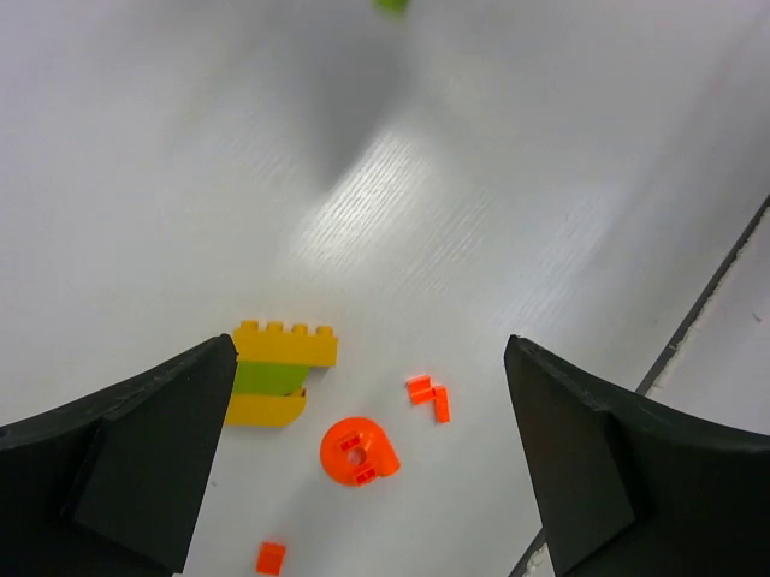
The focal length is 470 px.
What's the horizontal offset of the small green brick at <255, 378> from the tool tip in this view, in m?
0.074 metres to the left
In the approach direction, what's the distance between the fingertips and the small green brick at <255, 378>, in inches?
2.4 inches
